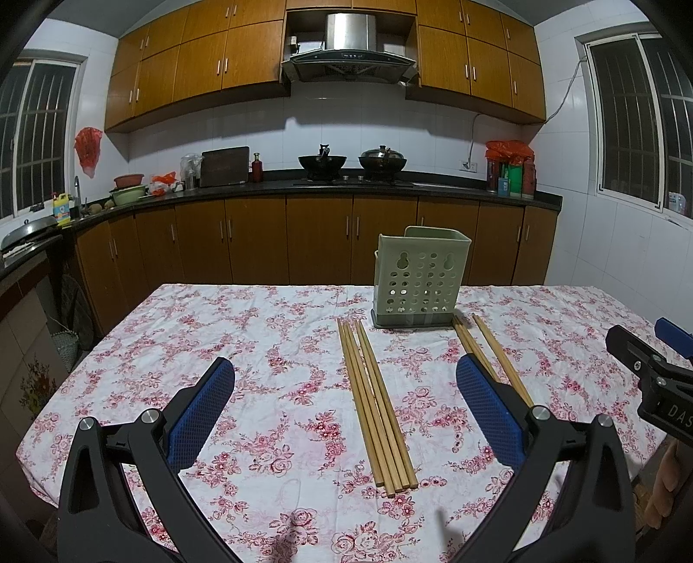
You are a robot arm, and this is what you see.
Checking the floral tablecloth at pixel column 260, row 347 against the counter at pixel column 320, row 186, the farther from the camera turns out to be the counter.
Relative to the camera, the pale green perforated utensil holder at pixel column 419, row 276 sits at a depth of three hundred seventy-two millimetres.
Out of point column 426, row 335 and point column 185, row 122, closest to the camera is point column 426, row 335.
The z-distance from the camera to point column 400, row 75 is one thousand four hundred sixty-five millimetres.
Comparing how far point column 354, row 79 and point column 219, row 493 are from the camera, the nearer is point column 219, row 493.
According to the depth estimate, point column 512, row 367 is two hundred ninety-nine millimetres from the camera.
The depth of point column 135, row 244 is one thousand four hundred forty-seven millimetres.
